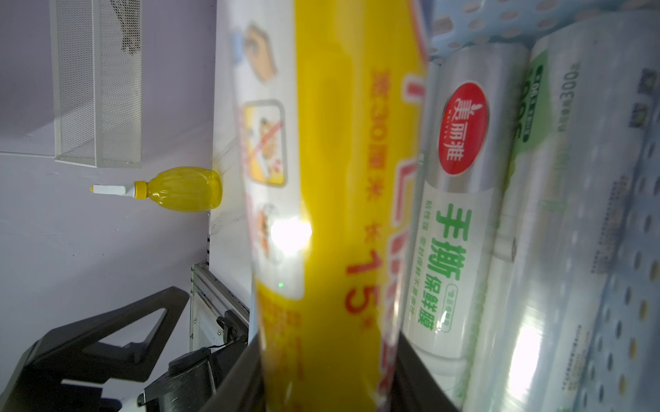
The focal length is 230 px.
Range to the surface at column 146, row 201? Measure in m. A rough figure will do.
0.52 m.
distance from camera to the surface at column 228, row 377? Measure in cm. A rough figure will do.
7 cm.
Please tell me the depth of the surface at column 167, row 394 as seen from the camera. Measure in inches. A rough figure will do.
12 in.
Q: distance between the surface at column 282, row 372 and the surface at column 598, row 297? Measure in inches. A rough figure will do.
6 in.
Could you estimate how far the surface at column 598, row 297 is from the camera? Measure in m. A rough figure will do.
0.11 m.
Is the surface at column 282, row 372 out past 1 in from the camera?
Yes.
